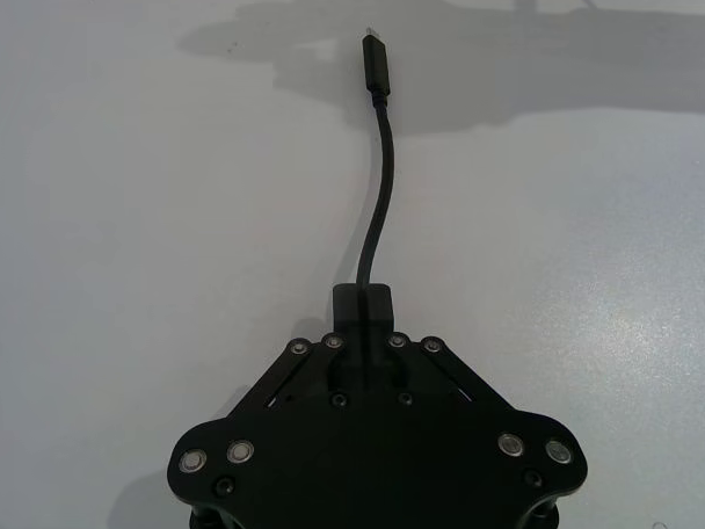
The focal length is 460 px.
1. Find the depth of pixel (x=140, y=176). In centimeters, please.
Approximately 21.6 cm
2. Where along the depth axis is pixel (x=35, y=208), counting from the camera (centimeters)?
Approximately 21.2 cm
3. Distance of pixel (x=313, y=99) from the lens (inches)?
Approximately 8.9 in
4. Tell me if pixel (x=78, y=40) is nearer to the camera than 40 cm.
Yep
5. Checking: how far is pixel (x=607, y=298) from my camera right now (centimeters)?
Approximately 17.9 cm
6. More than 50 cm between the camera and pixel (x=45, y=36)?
Nope
